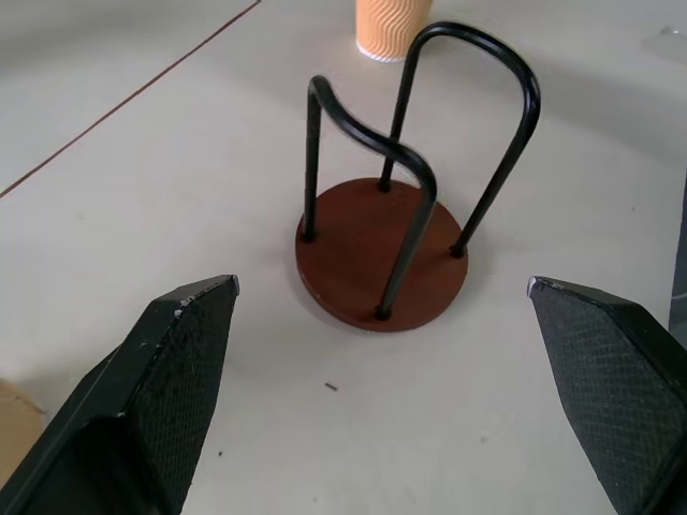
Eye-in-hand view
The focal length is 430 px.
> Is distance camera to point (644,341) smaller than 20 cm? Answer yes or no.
Yes
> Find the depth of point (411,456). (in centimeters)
20.2 cm
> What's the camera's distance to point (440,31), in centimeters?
17.3 cm
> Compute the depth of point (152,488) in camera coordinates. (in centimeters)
6.3 cm
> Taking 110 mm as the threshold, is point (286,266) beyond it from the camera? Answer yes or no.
Yes
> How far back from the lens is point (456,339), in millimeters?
234 mm
